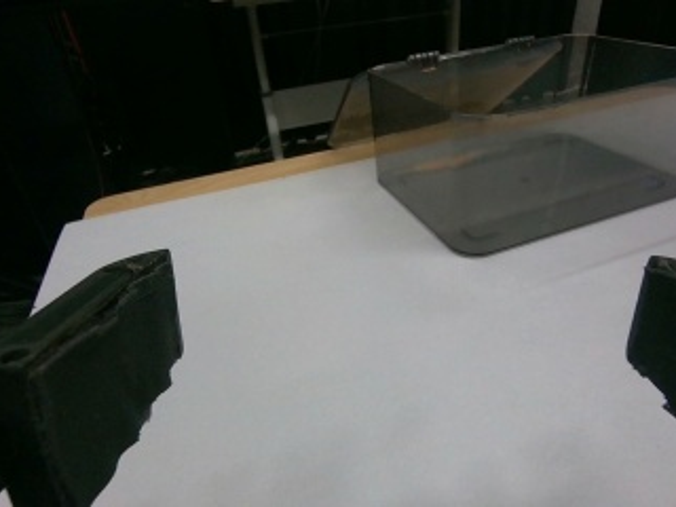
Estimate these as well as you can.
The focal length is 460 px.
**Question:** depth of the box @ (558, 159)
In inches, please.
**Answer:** Somewhere near 11.3 in.

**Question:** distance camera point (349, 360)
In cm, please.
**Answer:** Somewhere near 24.8 cm.

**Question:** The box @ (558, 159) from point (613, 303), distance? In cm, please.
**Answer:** It comes to 9.6 cm.

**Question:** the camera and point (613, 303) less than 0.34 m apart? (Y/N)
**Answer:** Y

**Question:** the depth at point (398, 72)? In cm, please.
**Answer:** Roughly 39.8 cm.

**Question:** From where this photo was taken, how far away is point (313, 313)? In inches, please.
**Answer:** Maybe 11.1 in.

